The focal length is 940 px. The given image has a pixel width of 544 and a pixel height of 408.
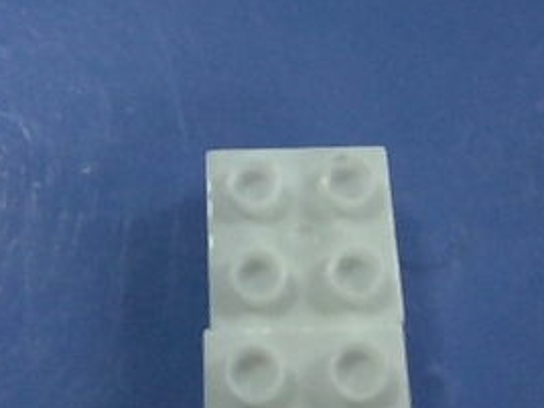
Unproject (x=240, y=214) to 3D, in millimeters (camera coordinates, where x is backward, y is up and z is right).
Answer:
(-162, -2, -5)

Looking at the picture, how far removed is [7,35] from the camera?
195 millimetres

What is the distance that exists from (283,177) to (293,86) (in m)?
0.037

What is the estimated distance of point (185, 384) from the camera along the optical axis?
0.566 feet

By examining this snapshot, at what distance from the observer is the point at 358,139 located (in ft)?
0.628

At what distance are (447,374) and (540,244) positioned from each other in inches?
1.27

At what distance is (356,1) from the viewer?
0.203 m

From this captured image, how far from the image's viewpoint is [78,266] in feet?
0.587

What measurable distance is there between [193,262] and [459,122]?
0.062m

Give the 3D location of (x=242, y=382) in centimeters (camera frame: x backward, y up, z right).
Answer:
(-15.1, -2.8, -0.5)

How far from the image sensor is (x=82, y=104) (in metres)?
0.191

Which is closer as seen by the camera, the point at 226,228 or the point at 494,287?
the point at 226,228

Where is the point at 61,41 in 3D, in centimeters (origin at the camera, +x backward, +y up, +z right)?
(-19.5, 3.4, -4.4)

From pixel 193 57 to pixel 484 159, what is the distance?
0.063 metres

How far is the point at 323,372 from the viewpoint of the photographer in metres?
0.151

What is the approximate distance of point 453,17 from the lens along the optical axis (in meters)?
0.203

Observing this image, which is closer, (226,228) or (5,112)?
(226,228)

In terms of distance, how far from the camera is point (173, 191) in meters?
0.185

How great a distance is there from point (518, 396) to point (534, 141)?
5.2 cm

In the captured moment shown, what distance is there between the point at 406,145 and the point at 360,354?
0.179 feet
